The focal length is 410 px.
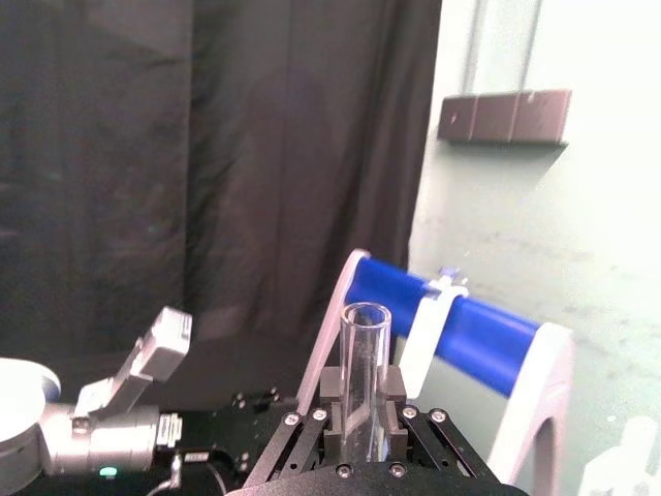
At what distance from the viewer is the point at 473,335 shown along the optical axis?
15.64 inches

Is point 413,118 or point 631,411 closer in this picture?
point 631,411

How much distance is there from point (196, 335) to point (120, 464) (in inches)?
19.39

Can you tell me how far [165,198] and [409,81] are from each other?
1.801 ft

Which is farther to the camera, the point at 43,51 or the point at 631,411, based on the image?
the point at 631,411

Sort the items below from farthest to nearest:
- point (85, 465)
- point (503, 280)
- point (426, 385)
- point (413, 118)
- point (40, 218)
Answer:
1. point (426, 385)
2. point (413, 118)
3. point (503, 280)
4. point (40, 218)
5. point (85, 465)

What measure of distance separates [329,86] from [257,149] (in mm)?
195

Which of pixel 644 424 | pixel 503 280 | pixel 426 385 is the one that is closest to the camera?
pixel 644 424

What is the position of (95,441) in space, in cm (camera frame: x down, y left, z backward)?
(16.7, 20.3, -34.9)

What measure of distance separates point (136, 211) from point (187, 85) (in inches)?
9.16

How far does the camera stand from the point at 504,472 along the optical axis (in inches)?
13.29

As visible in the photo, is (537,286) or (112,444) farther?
(537,286)

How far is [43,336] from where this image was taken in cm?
70.2

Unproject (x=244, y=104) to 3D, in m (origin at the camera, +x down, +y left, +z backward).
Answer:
(-0.267, 0.158, -0.751)

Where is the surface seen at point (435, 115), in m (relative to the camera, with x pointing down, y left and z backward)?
(-0.297, -0.235, -0.900)

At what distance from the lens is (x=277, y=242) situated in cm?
87.8

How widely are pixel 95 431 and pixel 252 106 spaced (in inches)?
23.33

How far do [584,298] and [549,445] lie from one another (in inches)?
15.57

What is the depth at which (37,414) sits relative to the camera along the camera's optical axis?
0.334 m

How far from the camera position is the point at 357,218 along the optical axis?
92.4 cm

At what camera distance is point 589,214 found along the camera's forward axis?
67.7 cm

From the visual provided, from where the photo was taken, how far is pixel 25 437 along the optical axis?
0.320 metres

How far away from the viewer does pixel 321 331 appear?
1.895 feet
